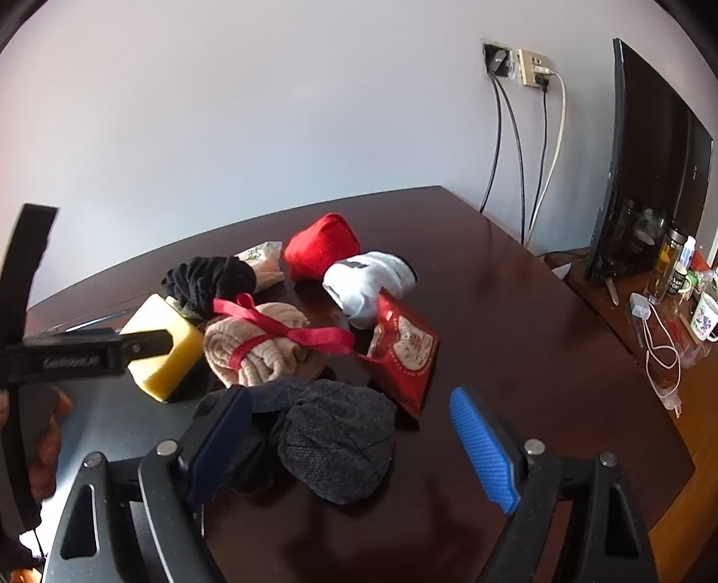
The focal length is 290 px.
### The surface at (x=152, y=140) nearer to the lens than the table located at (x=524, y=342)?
No.

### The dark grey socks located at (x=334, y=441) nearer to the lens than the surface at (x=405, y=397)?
Yes.

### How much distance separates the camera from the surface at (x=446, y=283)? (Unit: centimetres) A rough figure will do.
28 centimetres.

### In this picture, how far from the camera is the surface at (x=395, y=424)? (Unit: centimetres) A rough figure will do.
16 centimetres.

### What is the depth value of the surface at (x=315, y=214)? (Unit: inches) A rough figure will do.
18 inches.

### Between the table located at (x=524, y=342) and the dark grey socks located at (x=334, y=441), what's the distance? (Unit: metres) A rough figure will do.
0.17 metres.

